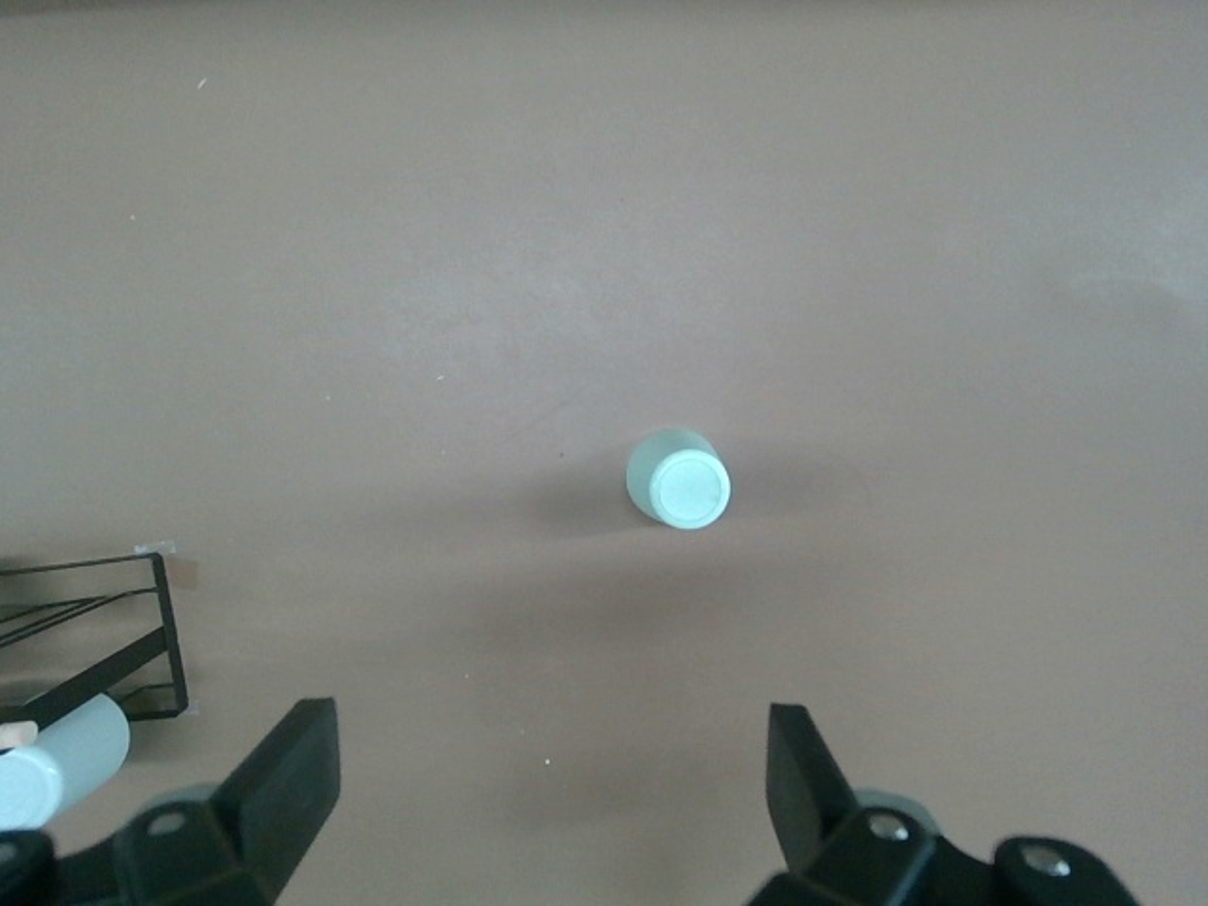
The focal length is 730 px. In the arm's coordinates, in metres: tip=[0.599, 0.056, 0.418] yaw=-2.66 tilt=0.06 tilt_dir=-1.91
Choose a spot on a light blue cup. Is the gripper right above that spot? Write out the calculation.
Light blue cup: pixel (676, 480)
Going straight down, the gripper lands at: (566, 492)
Offset right in the picture ≈ 0.076 m
Offset up in the picture ≈ 0.018 m
Picture right, in the arm's axes = (cos(yaw), sin(yaw)) = (cos(-2.66), sin(-2.66)) = (-0.886, -0.463)
Picture up, in the arm's axes = (-sin(yaw), cos(yaw)) = (0.463, -0.886)
Move = offset right × picture right + offset up × picture up = 0.076 × (-0.886, -0.463) + 0.018 × (0.463, -0.886) = (-0.059, -0.051) m
New position = tip + move = (0.599, 0.056) + (-0.059, -0.051) = (0.540, 0.005) m
Length of the move = √((-0.059)² + (-0.051)²) = 0.078 m
Lined up (within 0.02 m)? 0.078 ≥ 0.02, so no
